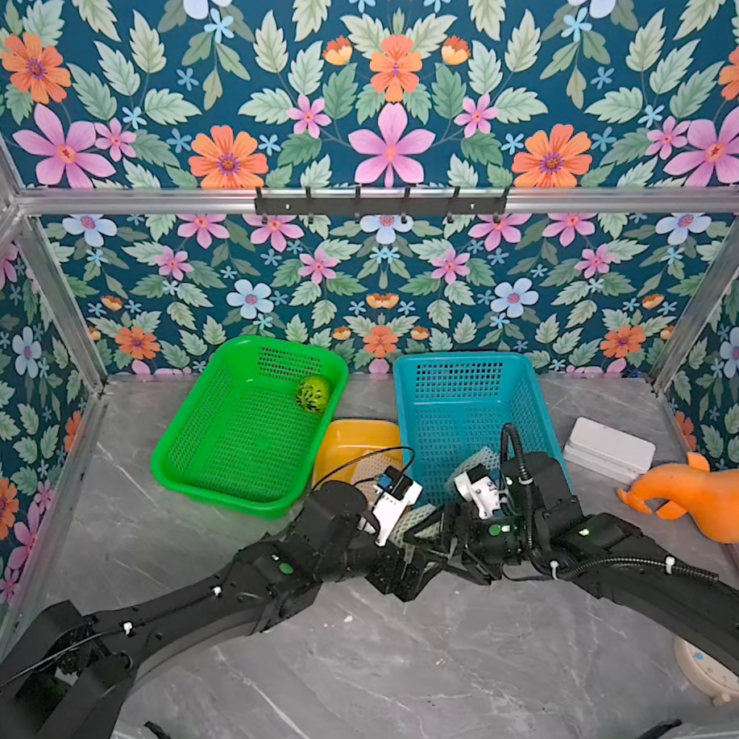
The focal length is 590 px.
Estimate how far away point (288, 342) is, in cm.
118.8
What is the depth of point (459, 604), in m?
0.926
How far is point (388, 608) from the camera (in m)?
0.919
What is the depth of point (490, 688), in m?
0.842
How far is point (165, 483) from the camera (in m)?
0.966
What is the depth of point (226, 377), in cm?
116.5
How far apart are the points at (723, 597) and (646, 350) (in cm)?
83.6
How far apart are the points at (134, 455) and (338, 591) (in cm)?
47.2
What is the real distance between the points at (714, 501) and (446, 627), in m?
0.476
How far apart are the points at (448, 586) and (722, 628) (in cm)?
48.7
